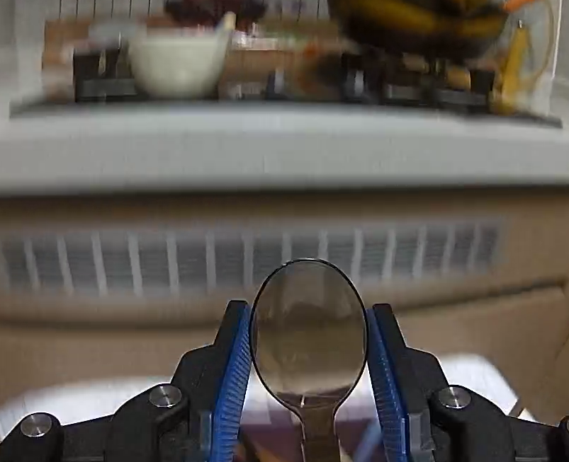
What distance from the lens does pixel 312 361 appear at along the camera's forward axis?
0.401 ft

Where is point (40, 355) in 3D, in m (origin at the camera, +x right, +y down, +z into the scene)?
(-0.288, 0.151, 0.444)

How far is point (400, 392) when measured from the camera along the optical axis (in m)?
0.087

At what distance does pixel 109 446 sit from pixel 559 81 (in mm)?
1288

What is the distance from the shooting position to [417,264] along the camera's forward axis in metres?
0.478

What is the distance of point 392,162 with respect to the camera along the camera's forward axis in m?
0.390

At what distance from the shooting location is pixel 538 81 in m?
0.970

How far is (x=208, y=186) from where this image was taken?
15.30 inches

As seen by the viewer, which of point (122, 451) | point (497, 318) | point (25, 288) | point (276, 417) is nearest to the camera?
point (122, 451)

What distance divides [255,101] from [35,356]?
1.288 feet

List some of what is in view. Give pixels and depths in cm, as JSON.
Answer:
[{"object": "kitchen counter", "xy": [200, 152], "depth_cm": 35.4}, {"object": "metal spoon", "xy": [310, 336], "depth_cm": 12.5}, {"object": "white bowl", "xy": [178, 64], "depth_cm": 40.5}, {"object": "black pan", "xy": [419, 21], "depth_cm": 52.4}]

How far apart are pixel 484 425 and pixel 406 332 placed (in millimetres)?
475

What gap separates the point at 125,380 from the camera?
0.478 m

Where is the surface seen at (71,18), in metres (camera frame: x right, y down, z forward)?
(-0.459, -0.441, 0.767)

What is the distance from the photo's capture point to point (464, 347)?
0.558 meters

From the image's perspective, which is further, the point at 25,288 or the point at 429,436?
the point at 25,288

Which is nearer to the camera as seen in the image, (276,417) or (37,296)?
(276,417)

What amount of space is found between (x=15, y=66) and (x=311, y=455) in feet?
3.196
